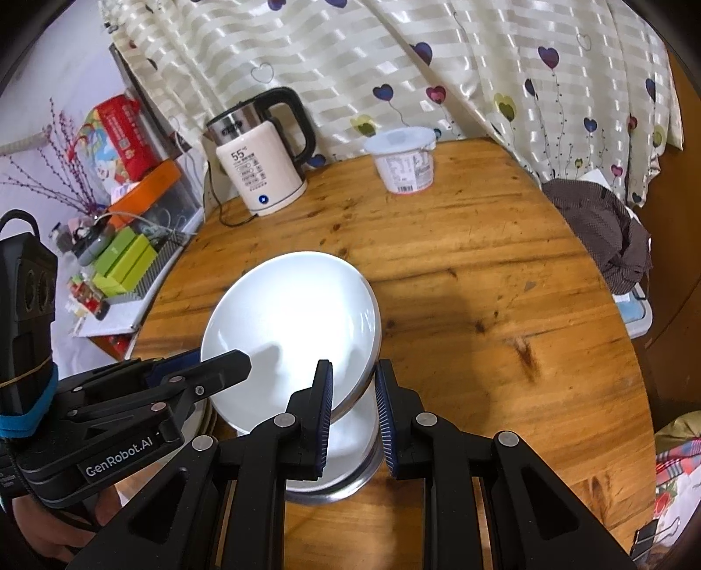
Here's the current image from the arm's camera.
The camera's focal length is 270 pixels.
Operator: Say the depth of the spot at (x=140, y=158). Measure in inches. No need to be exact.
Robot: I'd estimate 21 inches.
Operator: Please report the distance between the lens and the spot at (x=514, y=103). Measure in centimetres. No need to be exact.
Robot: 41 centimetres from the camera.
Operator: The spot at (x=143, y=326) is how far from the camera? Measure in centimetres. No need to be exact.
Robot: The spot at (x=143, y=326) sits about 44 centimetres away.
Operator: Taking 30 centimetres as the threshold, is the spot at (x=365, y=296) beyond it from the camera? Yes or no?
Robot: no
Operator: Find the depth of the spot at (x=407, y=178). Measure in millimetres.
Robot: It's roughly 382 millimetres from the lens.
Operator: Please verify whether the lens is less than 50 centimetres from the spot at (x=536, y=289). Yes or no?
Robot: yes
